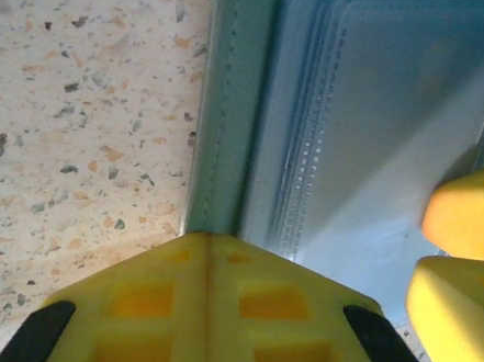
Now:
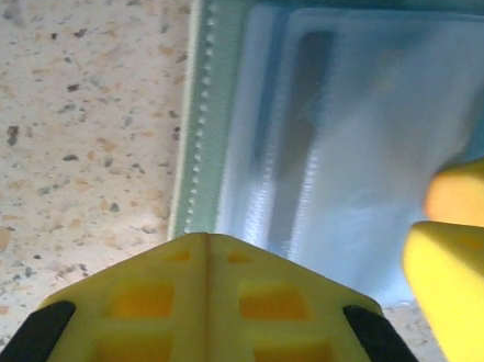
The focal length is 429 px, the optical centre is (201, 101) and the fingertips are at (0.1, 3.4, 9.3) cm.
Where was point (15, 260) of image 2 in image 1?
[6, 287]
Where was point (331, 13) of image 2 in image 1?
out of view
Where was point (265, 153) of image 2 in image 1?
[296, 159]
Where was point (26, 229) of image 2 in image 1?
[18, 252]
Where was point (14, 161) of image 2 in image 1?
[2, 175]
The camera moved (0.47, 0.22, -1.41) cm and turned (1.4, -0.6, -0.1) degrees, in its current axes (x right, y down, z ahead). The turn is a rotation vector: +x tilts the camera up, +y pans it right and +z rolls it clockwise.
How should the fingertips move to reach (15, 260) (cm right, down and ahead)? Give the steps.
Match in image 1: (6, 287)
Lens distortion: small
Without the rotation = (6, 287) rotated by (-1.4, 0.6, 0.1) degrees = (9, 298)
Disparity in y = 298 - 260 = 38 px
Pixels from centre = 298 - 101 = 197 px
Depth = (focal length × move down - pixels from centre × move ahead) / disparity = (429 × 0.22 - 197 × (-1.41)) / 38 = (94.38 - (-277.77)) / 38 = 372.15 / 38 = 9.8 cm
Right of the camera = (x - centre x) × depth / focal length = (15 - 201) × 9.8 / 429 = -4.2 cm
Down from the camera = (y - centre y) × depth / focal length = (260 - 101) × 9.8 / 429 = 3.6 cm
From the fingertips = (right, down, depth) - fingertips = (-4.2, 3.6, 9.8) - (0.1, 3.4, 9.3) = (-4.3, 0.2, 0.5) cm
Between the fingers? maybe
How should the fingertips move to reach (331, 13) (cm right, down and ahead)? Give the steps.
Match in image 1: out of view, so can't triangulate
Depth ≈ 9.7 cm
Right of the camera = (x - centre x) × depth / focal length = (331 - 201) × 9.7 / 429 = 2.9 cm
Down from the camera = (y - centre y) × depth / focal length = (13 - 101) × 9.7 / 429 = -2.0 cm
From the fingertips = (right, down, depth) - fingertips = (2.9, -2.0, 9.7) - (0.1, 3.4, 9.3) = (2.8, -5.4, 0.4) cm
Between the fingers? no
